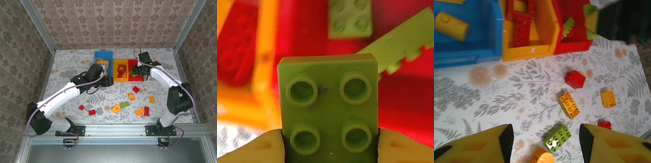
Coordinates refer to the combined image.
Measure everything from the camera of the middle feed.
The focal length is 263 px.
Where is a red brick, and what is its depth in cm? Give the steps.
Pixel: (235, 46)
Endpoints: (223, 81), (257, 6)
Size in pixels = sqrt((257 - 223)^2 + (81 - 6)^2) = 82 px
Real size ≈ 6.6 cm
Depth = focal length * real size / size in pixels = 263 * 6.6 / 82 = 21.2 cm
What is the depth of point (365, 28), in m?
0.19
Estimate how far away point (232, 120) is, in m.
0.20
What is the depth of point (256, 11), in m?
0.21
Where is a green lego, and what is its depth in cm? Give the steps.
Pixel: (328, 86)
Endpoints: (282, 130), (378, 130)
Size in pixels = 378 - 282 = 96 px
Real size ≈ 3.0 cm
Depth = focal length * real size / size in pixels = 263 * 3.0 / 96 = 8.2 cm
